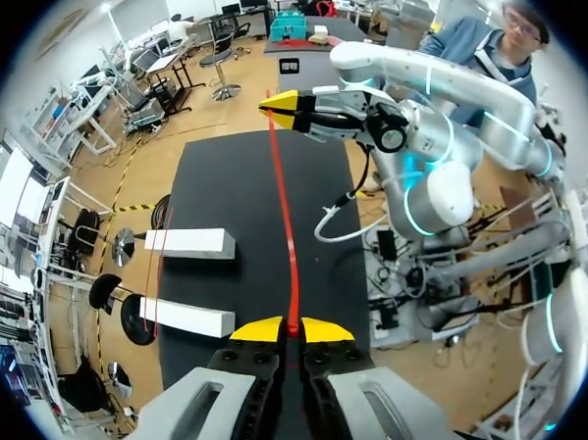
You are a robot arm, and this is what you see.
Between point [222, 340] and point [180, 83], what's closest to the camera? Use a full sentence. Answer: Looking at point [222, 340] and point [180, 83], what sits nearer the lens is point [222, 340].
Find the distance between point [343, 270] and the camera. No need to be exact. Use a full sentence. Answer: Looking through the camera, point [343, 270] is about 59 cm away.
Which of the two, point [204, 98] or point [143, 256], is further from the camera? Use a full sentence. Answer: Of the pair point [204, 98] and point [143, 256], the one farther out is point [204, 98].
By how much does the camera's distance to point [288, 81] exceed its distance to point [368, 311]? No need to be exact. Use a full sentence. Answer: The distance from the camera to point [288, 81] minus the distance to point [368, 311] comes out to 93 cm.
